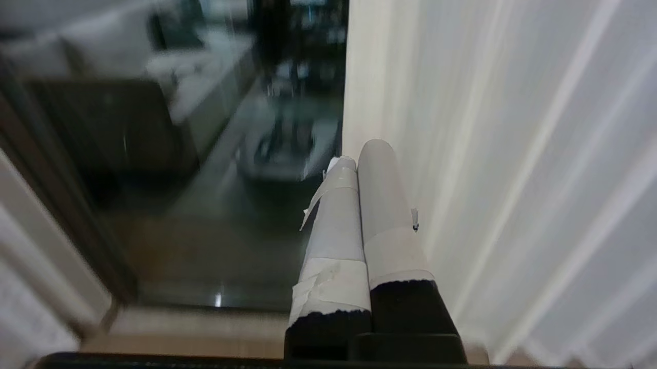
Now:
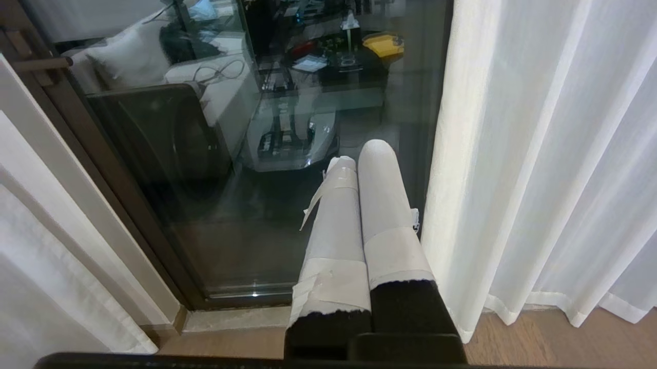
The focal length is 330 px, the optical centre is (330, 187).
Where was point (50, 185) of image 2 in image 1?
out of view
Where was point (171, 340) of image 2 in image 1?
[97, 336]
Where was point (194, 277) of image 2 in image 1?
[126, 272]
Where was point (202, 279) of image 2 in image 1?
[135, 275]
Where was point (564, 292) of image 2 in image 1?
[491, 330]
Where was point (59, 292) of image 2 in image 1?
out of view
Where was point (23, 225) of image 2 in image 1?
out of view
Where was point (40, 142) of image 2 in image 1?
out of view
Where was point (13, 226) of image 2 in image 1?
out of view
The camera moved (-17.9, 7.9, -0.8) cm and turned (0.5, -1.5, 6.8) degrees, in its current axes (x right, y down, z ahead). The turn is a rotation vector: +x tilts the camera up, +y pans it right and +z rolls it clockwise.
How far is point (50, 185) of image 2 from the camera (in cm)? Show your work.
Same point in image 1: out of view, so can't triangulate
Estimated depth ~ 84.0 cm
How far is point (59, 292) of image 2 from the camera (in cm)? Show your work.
Same point in image 1: out of view, so can't triangulate
Estimated depth ~ 96.6 cm
